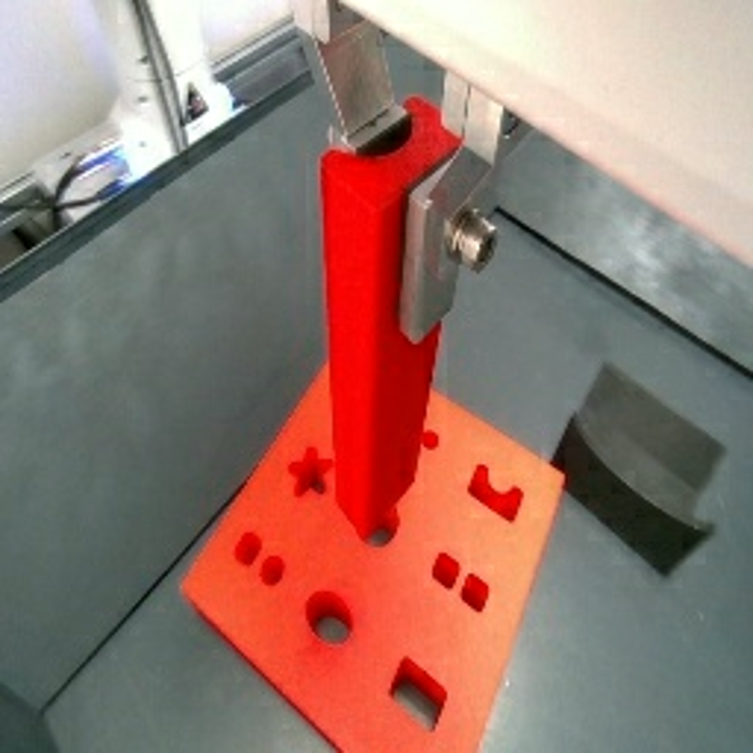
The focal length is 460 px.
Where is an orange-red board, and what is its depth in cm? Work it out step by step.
Position in the image: (430, 616)
Endpoints: (247, 480), (510, 648)
Apparent span = √((510 − 247)² + (648 − 480)²) = 312 px
True span ≈ 23.1 cm
Distance from the camera = focal length × true span / apparent span = 460 × 23.1 / 312 = 34.1 cm
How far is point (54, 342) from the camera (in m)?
0.36
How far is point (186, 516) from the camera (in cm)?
41.5
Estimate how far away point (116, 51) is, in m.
0.50
